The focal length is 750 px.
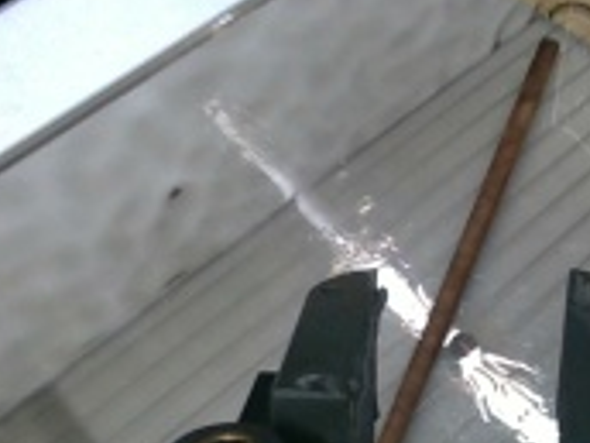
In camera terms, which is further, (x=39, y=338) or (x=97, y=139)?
(x=39, y=338)

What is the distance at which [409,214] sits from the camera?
0.230 meters

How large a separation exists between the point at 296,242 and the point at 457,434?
0.078 m

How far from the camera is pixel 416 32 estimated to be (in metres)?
0.231

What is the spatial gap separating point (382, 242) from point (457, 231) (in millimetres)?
23

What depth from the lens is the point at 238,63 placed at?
0.635ft

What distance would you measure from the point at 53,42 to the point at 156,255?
0.410 feet

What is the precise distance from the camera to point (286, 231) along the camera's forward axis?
236mm

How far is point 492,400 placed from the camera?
0.193 meters

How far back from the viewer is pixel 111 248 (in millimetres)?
208

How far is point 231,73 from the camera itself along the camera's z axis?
19.5 centimetres

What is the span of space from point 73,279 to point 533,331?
0.126 m

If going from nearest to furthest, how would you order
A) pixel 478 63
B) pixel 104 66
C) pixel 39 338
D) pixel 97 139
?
pixel 97 139 < pixel 39 338 < pixel 478 63 < pixel 104 66

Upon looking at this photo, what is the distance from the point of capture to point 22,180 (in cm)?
17.7

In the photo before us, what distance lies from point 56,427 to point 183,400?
0.036 metres

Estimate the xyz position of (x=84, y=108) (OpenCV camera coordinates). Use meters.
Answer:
(-0.046, -0.025, 0.176)

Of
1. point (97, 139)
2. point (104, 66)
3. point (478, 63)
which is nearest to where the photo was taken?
point (97, 139)

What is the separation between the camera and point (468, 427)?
19.1 centimetres

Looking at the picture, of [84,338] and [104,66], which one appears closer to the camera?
[84,338]

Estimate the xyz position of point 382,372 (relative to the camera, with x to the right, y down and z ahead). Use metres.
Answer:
(0.024, 0.042, 0.203)

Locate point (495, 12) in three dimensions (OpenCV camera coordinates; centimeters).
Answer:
(6.9, -7.1, 25.2)

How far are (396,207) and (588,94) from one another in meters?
0.077

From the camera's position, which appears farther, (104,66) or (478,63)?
(104,66)
